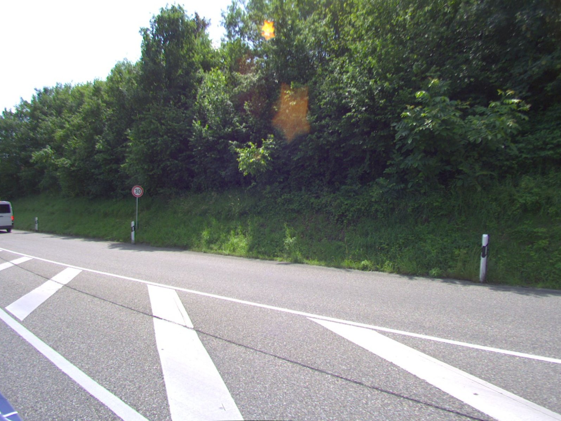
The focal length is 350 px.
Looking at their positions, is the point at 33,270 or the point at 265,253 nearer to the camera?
the point at 33,270

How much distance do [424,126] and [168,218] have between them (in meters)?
13.2

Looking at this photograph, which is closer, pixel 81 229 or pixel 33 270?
pixel 33 270

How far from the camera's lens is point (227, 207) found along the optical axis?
1541 centimetres

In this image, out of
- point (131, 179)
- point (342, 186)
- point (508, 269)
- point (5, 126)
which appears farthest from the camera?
point (5, 126)

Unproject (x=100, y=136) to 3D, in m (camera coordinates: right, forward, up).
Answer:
(-13.46, 25.28, 5.34)

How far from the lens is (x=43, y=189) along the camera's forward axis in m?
35.8

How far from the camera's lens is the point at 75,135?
2709 cm

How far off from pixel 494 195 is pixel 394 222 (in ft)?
8.72

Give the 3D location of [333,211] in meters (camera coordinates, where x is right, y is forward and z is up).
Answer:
(1.83, 12.30, -0.03)

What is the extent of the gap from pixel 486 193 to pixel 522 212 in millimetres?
1060

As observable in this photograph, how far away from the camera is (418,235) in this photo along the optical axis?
10.2 metres

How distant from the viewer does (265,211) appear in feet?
46.7

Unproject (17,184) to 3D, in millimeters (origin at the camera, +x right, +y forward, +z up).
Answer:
(-34037, 43254, 3253)

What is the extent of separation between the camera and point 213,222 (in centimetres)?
1532

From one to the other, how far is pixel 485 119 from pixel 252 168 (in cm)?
787

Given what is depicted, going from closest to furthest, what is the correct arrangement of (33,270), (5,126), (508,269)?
(508,269) < (33,270) < (5,126)

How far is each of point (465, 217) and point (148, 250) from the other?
39.0 ft

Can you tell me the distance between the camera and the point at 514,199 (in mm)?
9597

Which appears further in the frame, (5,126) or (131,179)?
(5,126)

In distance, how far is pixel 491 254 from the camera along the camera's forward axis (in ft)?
28.7

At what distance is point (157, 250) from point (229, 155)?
571cm

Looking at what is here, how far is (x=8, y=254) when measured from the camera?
1348 cm
